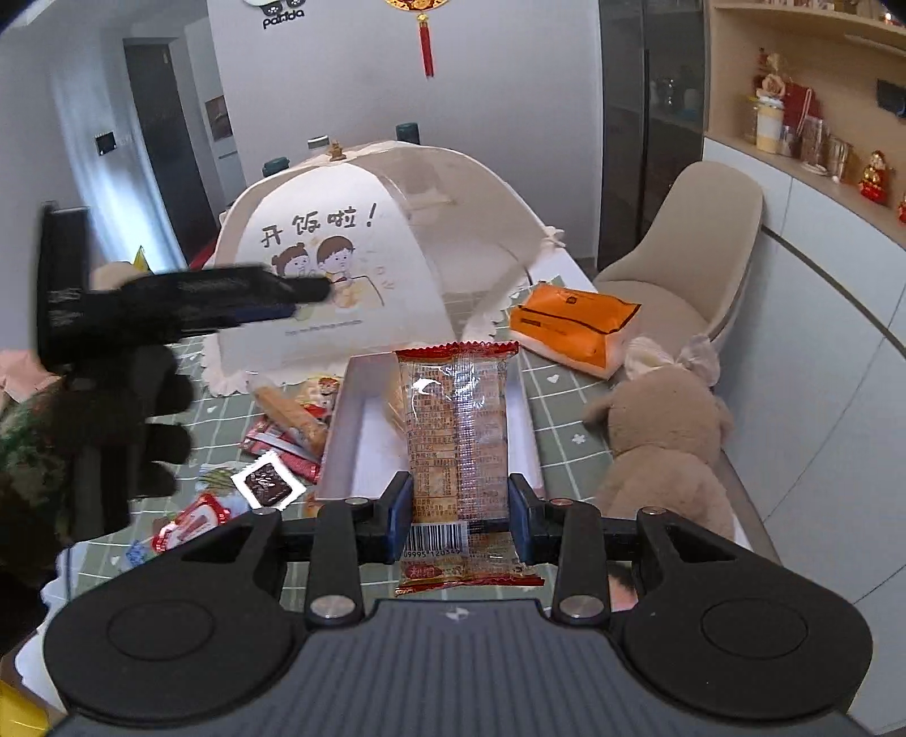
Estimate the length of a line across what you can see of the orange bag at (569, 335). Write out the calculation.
Physical span: about 9.5 cm
Opposite edges: (560, 363), (584, 292)
Span in pixels = sqrt((584 - 560)^2 + (363 - 292)^2) = 75 px
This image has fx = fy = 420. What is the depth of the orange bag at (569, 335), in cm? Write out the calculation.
Distance from the camera = focal length * physical span / span in pixels = 420 * 9.5 / 75 = 53.2 cm
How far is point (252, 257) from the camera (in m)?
0.551
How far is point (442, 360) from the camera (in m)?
0.141
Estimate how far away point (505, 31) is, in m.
1.429
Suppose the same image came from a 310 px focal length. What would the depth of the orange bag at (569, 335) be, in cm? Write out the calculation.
Distance from the camera = focal length * physical span / span in pixels = 310 * 9.5 / 75 = 39.3 cm
